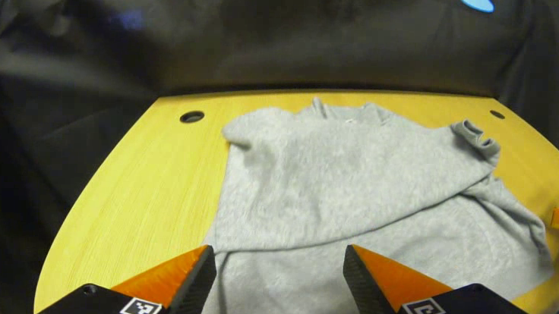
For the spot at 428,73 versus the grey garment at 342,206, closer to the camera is the grey garment at 342,206.
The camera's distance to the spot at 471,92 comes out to 56 centimetres.
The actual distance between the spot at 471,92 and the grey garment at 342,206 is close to 68 centimetres.
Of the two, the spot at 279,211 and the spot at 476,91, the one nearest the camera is the spot at 279,211.
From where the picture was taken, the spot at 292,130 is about 30 centimetres away.
